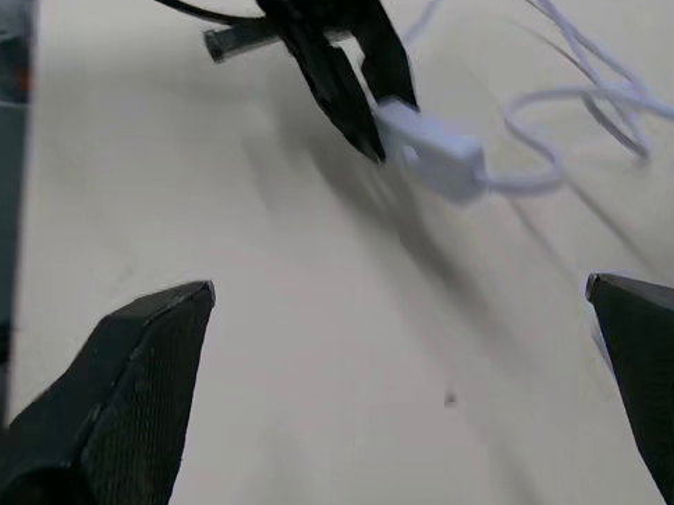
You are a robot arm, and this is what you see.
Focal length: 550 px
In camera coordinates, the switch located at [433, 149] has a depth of twenty-one centimetres.
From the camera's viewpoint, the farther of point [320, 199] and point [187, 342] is point [320, 199].
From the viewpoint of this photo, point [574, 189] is thirty centimetres away.
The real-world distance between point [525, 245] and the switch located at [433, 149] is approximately nine centimetres.
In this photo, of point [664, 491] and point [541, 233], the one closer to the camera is point [664, 491].
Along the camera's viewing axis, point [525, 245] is twenty-seven centimetres out.
